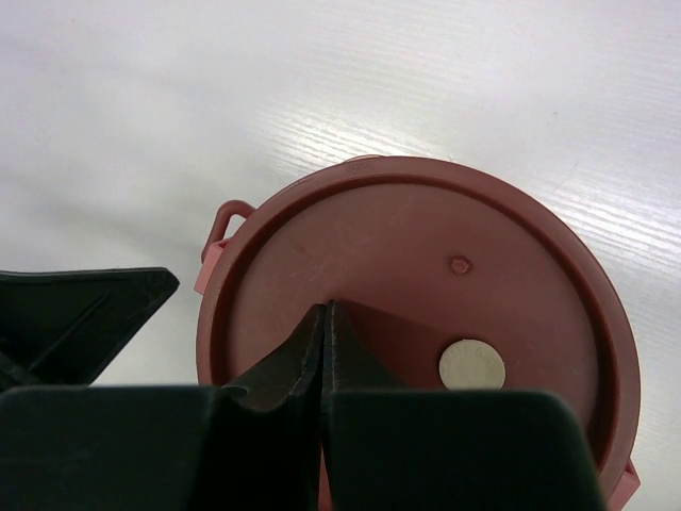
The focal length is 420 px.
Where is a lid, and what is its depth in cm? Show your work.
Location: (438, 256)
Edges: (228, 245), (636, 358)
Apparent size = sqrt((636 - 228)**2 + (358 - 245)**2) = 423 px
Physical size ~ 13.2 cm
Distance from the camera = focal length * physical size / apparent size = 420 * 13.2 / 423 = 13.1 cm
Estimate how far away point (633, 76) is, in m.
0.245
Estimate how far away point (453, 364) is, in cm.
14.0
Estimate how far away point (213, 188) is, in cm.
33.2
